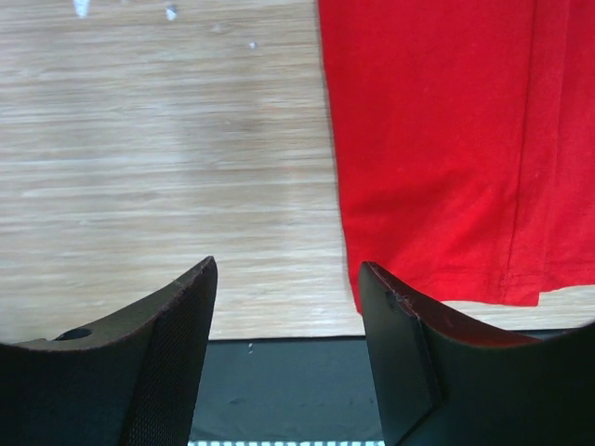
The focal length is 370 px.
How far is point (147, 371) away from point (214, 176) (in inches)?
6.28

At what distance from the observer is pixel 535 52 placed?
19.2 centimetres

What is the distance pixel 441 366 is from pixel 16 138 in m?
0.257

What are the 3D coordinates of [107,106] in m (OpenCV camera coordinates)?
(-0.110, -0.068, 0.208)

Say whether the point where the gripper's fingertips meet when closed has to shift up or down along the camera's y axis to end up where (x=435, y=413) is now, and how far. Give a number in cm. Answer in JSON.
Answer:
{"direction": "down", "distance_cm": 2.1}

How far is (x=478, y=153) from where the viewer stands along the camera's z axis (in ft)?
0.701

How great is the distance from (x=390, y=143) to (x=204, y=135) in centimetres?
10.8

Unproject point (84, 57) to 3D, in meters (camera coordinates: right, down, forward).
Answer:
(-0.118, -0.092, 0.198)

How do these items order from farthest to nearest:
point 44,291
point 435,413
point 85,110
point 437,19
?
point 44,291 > point 85,110 > point 437,19 > point 435,413

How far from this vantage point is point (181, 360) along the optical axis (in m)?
0.102

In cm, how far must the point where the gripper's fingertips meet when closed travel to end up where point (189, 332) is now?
5.2

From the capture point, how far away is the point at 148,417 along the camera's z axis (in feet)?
0.256

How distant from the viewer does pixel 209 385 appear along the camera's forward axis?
285 millimetres

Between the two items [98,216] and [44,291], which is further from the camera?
[44,291]

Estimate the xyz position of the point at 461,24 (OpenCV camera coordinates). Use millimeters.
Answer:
(85, -104, 188)

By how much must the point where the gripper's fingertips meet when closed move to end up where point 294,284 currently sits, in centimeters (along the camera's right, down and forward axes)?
(0.1, 2.3, 10.3)

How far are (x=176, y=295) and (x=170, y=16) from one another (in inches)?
6.26

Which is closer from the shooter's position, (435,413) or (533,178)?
(435,413)

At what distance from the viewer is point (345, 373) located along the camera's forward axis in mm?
278

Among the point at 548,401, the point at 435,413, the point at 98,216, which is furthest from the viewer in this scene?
the point at 98,216

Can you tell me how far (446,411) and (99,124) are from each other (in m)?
0.224

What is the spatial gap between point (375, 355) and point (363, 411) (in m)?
0.202

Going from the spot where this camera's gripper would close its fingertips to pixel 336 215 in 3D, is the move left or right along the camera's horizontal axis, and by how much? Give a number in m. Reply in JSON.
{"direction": "right", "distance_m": 0.027}

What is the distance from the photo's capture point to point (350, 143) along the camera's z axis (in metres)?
0.213

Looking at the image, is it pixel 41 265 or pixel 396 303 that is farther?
pixel 41 265

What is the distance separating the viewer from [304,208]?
0.230 metres

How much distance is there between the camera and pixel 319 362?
27.5 centimetres
